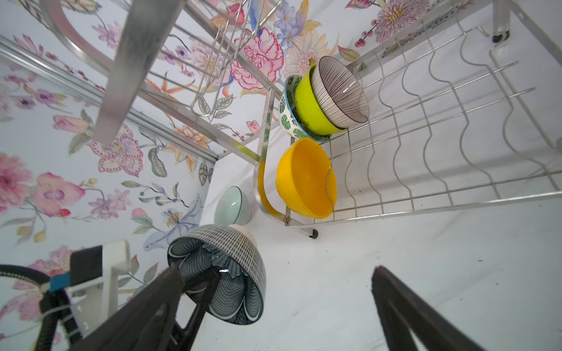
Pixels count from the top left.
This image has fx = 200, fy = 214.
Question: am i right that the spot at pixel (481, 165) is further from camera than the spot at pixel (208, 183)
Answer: No

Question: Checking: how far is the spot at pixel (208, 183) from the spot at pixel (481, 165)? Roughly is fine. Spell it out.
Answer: Thirty-one inches

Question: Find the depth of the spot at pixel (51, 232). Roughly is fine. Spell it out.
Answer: Nineteen inches

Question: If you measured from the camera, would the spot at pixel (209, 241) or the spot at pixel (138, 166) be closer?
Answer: The spot at pixel (209, 241)

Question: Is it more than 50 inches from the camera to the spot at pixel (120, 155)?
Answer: No

